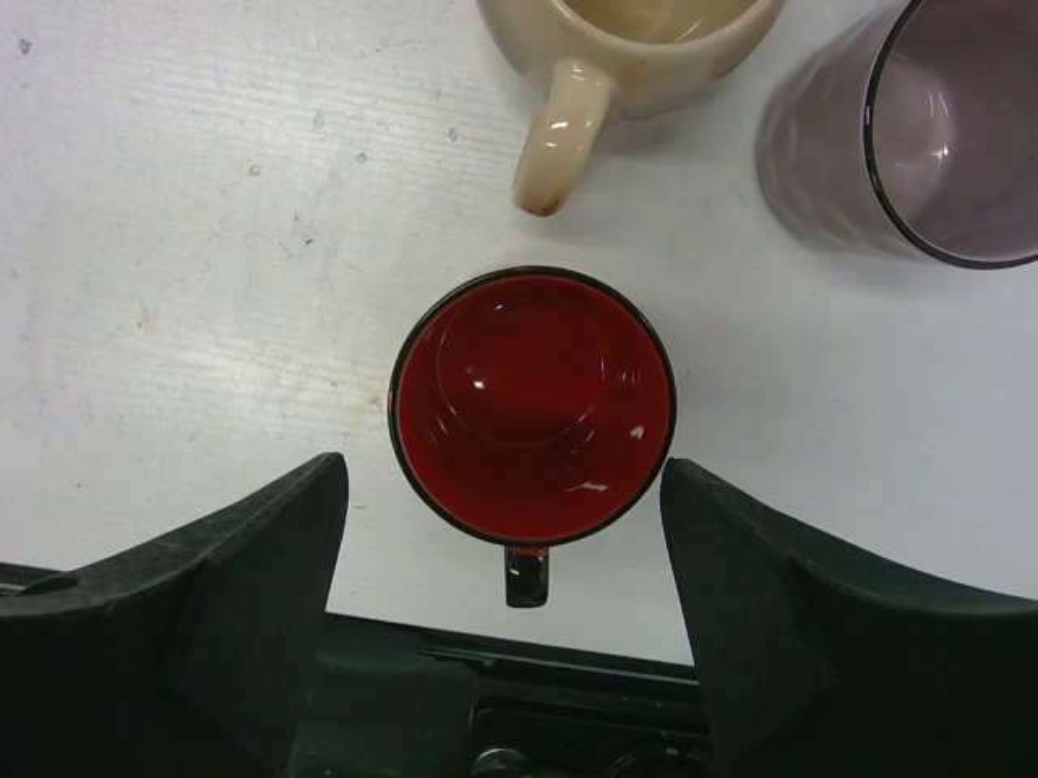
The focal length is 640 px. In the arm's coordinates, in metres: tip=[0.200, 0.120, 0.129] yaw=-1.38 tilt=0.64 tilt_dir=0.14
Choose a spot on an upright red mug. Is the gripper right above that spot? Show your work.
Upright red mug: at (532, 406)
Going straight down, the gripper lands at: (497, 366)
Gap right in the picture ≈ 0.015 m
Gap up in the picture ≈ -0.017 m
Picture right, in the arm's axes = (cos(yaw), sin(yaw)) = (cos(-1.38), sin(-1.38)) = (0.190, -0.982)
Picture up, in the arm's axes = (-sin(yaw), cos(yaw)) = (0.982, 0.190)
Move = gap right × picture right + gap up × picture up = 0.015 × (0.190, -0.982) + (-0.017) × (0.982, 0.190) = (-0.014, -0.018) m
Goal = tip + move = (0.200, 0.120) + (-0.014, -0.018) = (0.186, 0.102) m
Distance to move = √((-0.014)² + (-0.018)²) = 0.023 m
Lined up (within 0.02 m)? 0.023 ≥ 0.02, so no
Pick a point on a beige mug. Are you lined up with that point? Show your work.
Beige mug: at (617, 49)
Going straight down, the gripper lands at: (497, 366)
Gap right in the picture ≈ 0.032 m
Gap up in the picture ≈ 0.102 m
Picture right, in the arm's axes = (cos(yaw), sin(yaw)) = (cos(-1.38), sin(-1.38)) = (0.190, -0.982)
Picture up, in the arm's axes = (-sin(yaw), cos(yaw)) = (0.982, 0.190)
Move = gap right × picture right + gap up × picture up = 0.032 × (0.190, -0.982) + 0.102 × (0.982, 0.190) = (0.106, -0.012) m
Goal = tip + move = (0.200, 0.120) + (0.106, -0.012) = (0.306, 0.108) m
Distance to move = √(0.106² + (-0.012)²) = 0.107 m
Lined up (within 0.02 m)? 0.107 ≥ 0.02, so no
